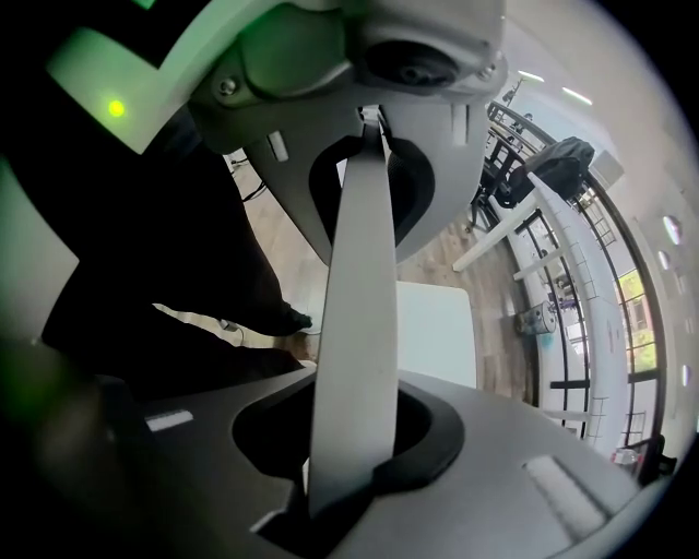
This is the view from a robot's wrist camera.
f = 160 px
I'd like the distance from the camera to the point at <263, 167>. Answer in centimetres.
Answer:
5.1cm.
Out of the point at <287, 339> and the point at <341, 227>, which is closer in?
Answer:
The point at <341, 227>.
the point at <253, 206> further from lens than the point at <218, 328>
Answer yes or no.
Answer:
Yes.
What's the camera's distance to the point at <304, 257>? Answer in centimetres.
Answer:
97.1cm.
